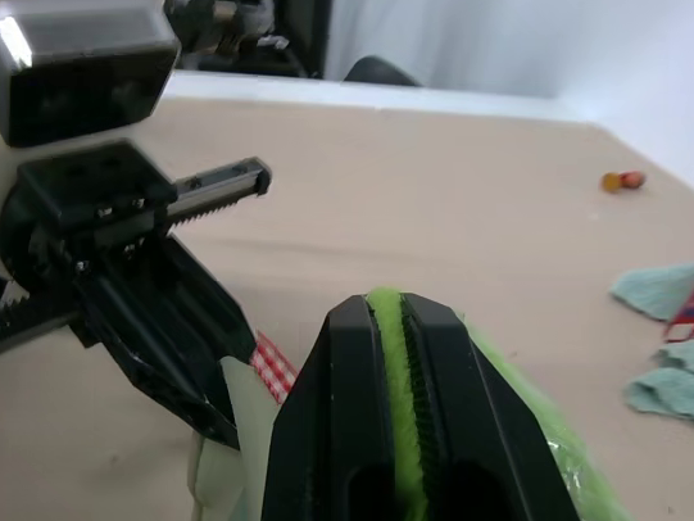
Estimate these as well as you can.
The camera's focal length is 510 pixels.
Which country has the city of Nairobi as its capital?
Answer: Kenya
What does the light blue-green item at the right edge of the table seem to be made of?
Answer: Soft cloth
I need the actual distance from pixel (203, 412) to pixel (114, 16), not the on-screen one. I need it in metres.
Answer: Roughly 0.107 m.
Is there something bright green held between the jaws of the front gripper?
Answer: Yes, a bright green item is pinched between the black jaws.
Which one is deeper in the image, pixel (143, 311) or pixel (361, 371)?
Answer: The more distant is pixel (143, 311).
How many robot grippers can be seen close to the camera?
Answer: Two
